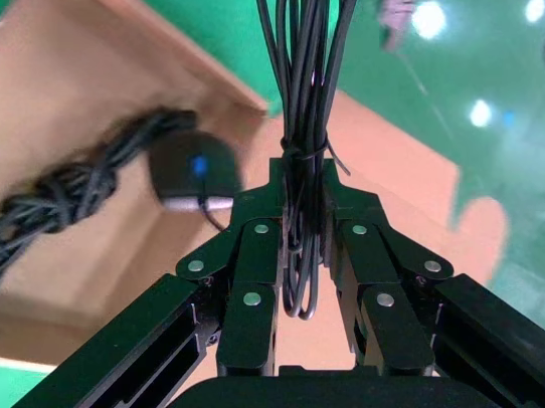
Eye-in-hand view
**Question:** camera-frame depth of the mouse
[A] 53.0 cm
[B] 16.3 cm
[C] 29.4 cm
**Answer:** [C] 29.4 cm

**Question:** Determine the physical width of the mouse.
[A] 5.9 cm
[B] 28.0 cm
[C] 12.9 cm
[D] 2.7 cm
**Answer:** [A] 5.9 cm

